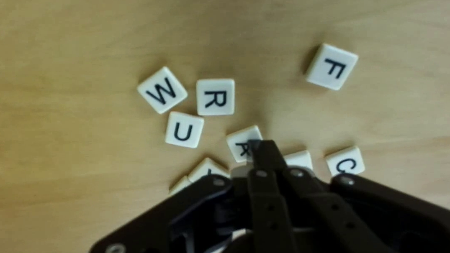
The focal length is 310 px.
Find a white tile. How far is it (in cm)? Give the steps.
Pixel: (335, 60)
Opposite edges: (324, 87), (338, 48)
Apparent size = √((338 − 324)² + (87 − 48)²) = 41 px
Real size ≈ 1.9 cm
Distance from the camera = focal length × real size / apparent size = 310 × 1.9 / 41 = 14.4 cm
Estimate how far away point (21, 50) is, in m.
0.14
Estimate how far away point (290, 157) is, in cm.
17.7
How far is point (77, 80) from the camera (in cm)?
15.2
